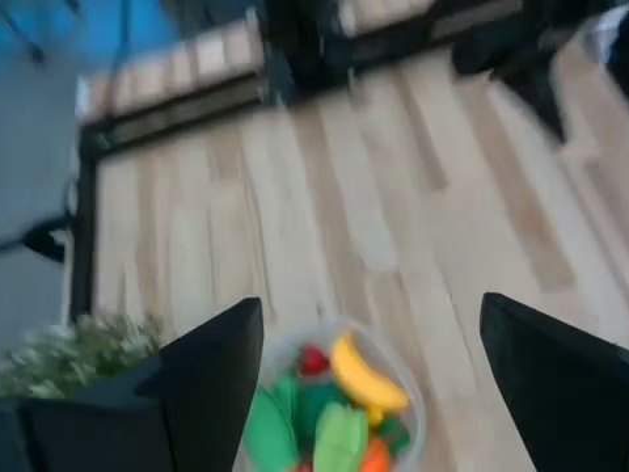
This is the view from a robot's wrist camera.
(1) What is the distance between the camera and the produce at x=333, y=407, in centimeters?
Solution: 39.0 cm
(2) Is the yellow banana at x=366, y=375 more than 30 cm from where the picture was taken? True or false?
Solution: True
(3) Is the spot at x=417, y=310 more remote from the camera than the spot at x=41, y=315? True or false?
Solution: False
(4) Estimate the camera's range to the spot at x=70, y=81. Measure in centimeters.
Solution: 205.0 cm
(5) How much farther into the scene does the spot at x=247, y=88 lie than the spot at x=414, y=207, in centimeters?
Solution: 12.9 cm
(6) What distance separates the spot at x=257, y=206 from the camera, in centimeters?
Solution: 56.8 cm
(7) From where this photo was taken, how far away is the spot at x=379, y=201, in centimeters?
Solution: 52.7 cm
